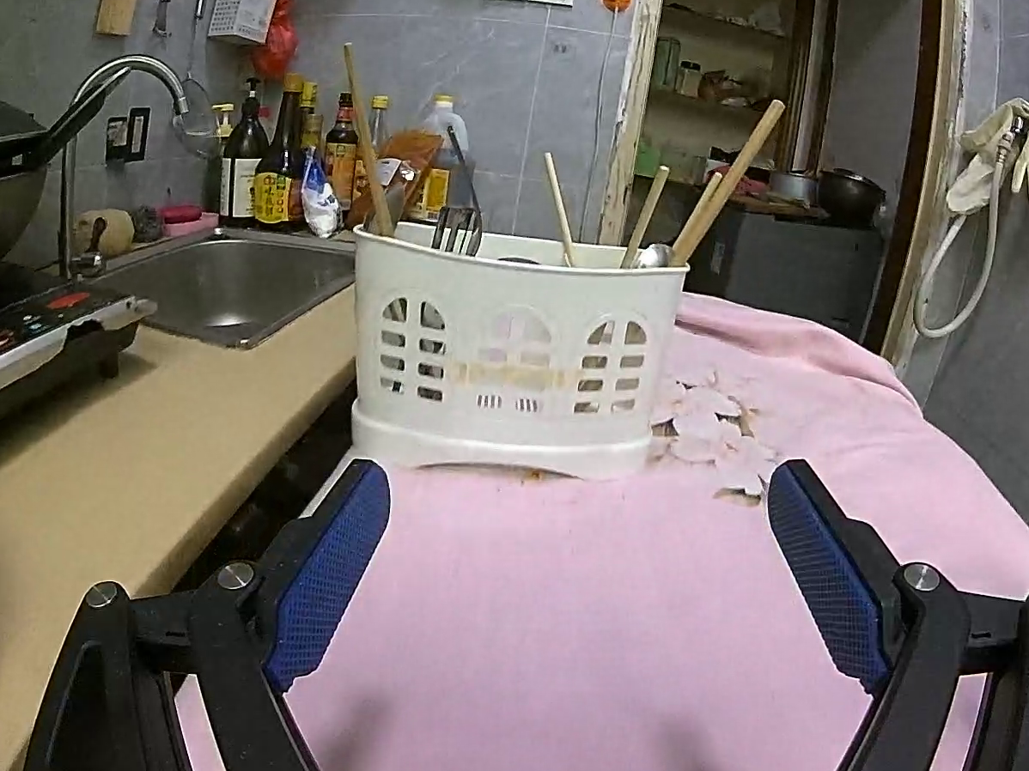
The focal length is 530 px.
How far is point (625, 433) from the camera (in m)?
0.301
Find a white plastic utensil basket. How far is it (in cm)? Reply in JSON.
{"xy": [482, 361], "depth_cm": 26.6}
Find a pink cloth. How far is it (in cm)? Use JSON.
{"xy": [558, 667], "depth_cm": 16.5}
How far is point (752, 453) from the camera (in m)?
0.349
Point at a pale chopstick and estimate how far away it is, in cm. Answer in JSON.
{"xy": [381, 217], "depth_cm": 24.6}
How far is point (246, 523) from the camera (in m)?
0.228
